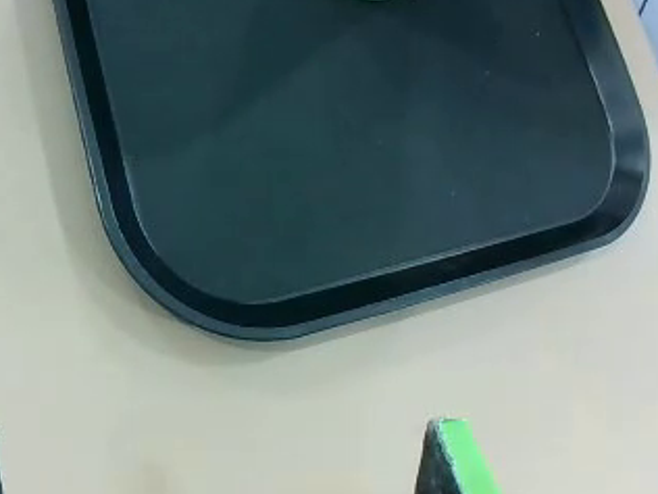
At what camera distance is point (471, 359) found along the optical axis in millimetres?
311

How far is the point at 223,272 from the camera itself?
0.273 metres

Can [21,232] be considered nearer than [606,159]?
Yes

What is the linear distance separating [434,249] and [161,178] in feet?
0.374

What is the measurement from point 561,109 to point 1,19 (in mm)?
256

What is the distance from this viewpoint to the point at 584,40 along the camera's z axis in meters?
0.367

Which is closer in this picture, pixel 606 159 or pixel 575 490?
pixel 575 490

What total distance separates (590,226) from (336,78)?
13.8 centimetres

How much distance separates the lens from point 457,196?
0.317 m

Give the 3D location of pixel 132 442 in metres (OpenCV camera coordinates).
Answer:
(-0.068, 0.070, 0.253)

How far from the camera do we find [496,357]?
316 mm

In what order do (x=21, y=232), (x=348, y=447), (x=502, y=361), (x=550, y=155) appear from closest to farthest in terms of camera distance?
(x=21, y=232) < (x=348, y=447) < (x=502, y=361) < (x=550, y=155)

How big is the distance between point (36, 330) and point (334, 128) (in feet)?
0.460

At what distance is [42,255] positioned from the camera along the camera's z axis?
25.3cm

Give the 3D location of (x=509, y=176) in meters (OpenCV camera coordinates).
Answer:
(0.081, -0.031, 0.330)

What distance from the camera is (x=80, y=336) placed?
25.3 cm

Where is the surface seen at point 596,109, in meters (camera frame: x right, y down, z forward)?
(0.137, -0.067, 0.361)

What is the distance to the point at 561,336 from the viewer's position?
0.331 metres

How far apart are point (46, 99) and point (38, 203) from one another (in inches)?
1.61

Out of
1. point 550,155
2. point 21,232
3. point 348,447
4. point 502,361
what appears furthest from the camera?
point 550,155

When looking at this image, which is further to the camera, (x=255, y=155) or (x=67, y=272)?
(x=255, y=155)

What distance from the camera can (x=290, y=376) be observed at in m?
0.280

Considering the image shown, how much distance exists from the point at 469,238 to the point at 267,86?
0.345 feet
